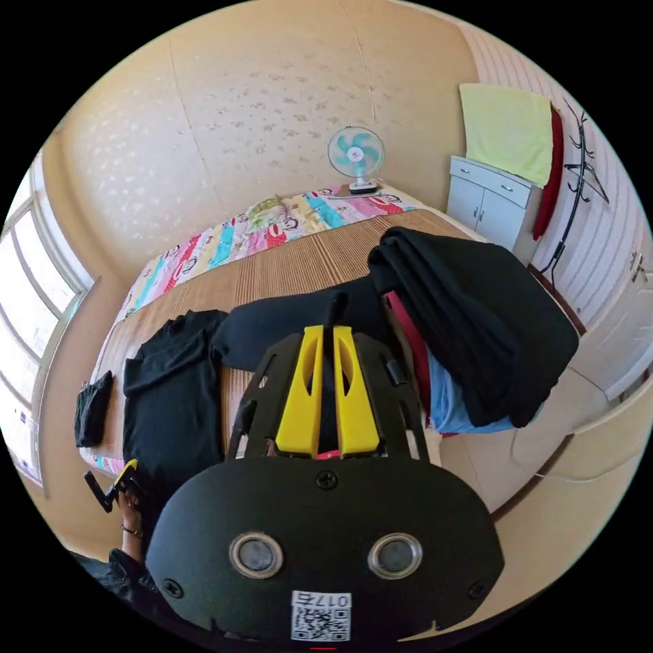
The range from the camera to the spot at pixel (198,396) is 52 centimeters.
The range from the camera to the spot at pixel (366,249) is 79 centimeters.
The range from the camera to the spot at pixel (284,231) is 109 centimeters.
